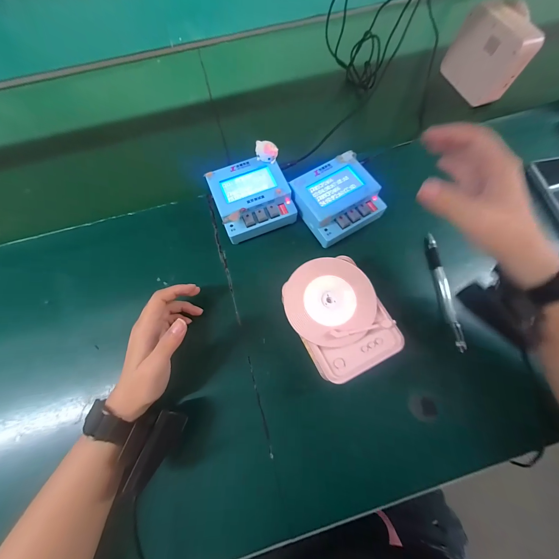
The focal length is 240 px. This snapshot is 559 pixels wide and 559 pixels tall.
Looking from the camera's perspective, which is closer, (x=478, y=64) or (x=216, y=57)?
(x=478, y=64)

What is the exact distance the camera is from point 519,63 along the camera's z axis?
38.5 cm

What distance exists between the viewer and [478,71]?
41.8 cm

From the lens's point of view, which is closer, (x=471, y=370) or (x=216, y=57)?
(x=471, y=370)

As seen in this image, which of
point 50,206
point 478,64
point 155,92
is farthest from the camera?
point 155,92

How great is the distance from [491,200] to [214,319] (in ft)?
1.046

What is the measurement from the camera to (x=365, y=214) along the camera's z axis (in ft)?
1.059

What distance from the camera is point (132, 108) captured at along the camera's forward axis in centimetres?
73.3

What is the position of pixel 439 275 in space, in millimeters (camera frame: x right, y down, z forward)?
(216, -5, 322)

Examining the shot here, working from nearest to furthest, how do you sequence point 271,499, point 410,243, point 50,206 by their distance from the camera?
point 271,499 < point 410,243 < point 50,206

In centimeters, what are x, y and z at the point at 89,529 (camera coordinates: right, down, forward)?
(-17.4, 22.9, 21.8)

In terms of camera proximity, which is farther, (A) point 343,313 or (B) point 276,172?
(B) point 276,172

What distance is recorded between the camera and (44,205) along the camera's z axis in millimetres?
452

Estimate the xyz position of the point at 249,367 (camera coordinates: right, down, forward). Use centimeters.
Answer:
(-3.7, 10.9, 29.4)

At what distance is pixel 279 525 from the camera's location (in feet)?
0.783

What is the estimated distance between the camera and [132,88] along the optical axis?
699mm

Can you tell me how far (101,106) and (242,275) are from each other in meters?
0.769

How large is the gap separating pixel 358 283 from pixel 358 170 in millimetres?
166

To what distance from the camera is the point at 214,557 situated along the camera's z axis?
0.756 feet

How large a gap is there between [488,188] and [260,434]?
13.31 inches

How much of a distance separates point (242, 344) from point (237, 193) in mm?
200

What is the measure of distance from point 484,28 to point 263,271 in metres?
0.535

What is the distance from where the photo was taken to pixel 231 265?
0.349m
